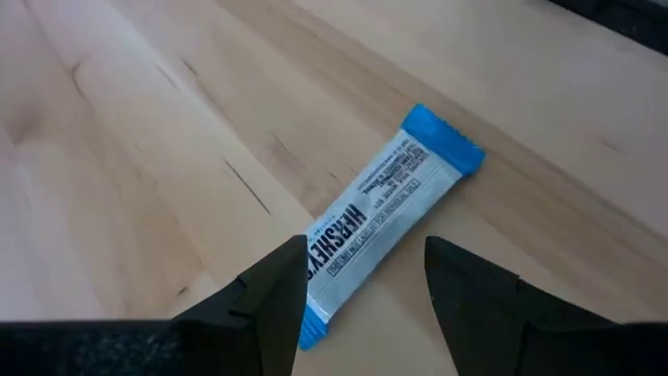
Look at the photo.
**Is the gripper lined up with the light blue-and-white candy bar near <381, 213> to within 2 centimetres? (Y/N)**
Y.

